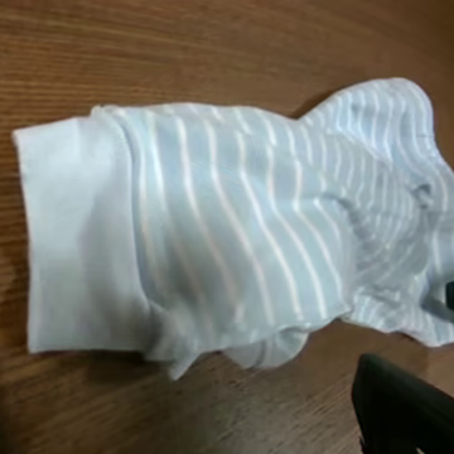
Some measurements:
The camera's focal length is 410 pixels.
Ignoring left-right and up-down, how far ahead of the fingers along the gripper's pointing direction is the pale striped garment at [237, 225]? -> About 1.9 in.
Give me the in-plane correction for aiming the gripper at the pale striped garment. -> Right by 0.9 in, then up by 0.6 in.
